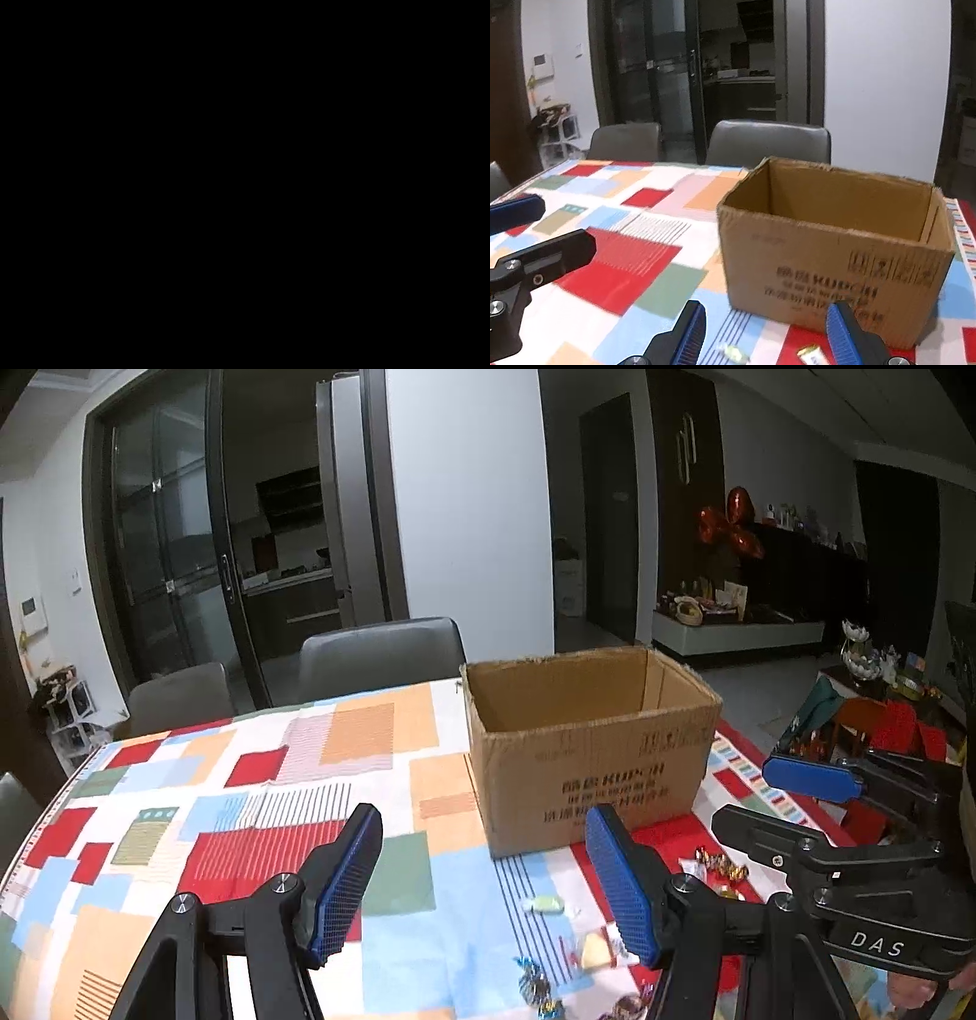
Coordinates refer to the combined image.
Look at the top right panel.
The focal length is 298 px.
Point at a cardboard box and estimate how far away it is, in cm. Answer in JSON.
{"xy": [839, 271], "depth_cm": 26.8}
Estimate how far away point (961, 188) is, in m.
2.371
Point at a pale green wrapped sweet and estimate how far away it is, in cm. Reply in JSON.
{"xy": [734, 354], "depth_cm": 30.3}
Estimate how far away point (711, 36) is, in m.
3.354
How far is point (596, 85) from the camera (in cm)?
166.1
